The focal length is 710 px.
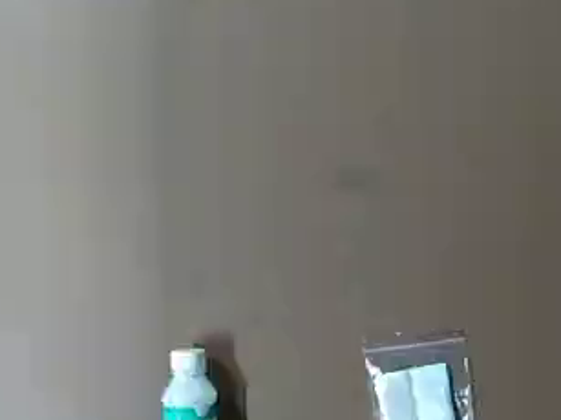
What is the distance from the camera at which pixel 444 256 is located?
2.001 feet

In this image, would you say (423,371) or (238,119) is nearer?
(423,371)

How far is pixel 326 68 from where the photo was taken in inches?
25.14

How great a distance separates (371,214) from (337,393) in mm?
161

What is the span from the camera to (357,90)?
2.078ft

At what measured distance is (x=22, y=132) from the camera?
67.0 centimetres

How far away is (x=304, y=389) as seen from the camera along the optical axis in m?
0.616

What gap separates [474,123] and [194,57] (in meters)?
0.254

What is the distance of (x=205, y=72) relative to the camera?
0.653m

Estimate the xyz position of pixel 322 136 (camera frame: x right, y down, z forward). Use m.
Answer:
(0.039, -0.065, 0.634)

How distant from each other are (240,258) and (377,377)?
0.160 metres

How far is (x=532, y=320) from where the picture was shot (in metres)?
0.594

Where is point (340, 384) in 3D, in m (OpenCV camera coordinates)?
(0.053, 0.154, 0.612)

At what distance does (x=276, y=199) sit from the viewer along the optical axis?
634 mm

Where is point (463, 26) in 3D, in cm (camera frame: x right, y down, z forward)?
(16.2, -16.2, 62.6)

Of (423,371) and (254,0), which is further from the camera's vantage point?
(254,0)

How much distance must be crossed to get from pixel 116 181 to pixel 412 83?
0.277 meters

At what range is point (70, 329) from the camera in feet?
2.128

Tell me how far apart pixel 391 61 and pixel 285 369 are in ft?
0.946

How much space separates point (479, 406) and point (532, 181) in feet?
0.668
